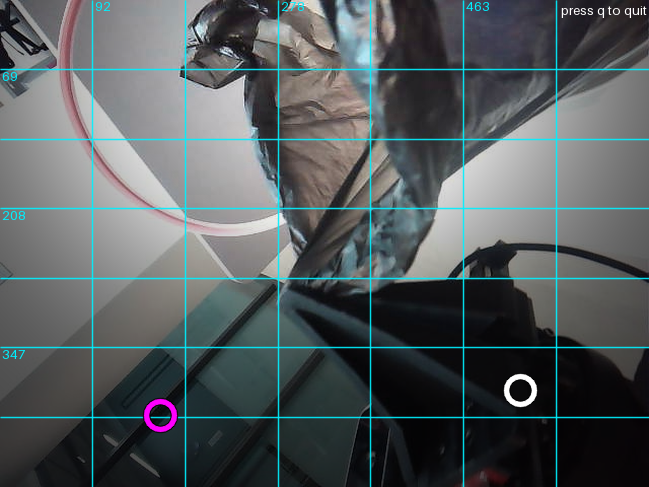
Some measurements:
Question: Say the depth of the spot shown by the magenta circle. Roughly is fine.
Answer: 395 cm, roughly.

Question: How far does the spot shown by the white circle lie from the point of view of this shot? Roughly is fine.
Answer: 14 cm from the camera.

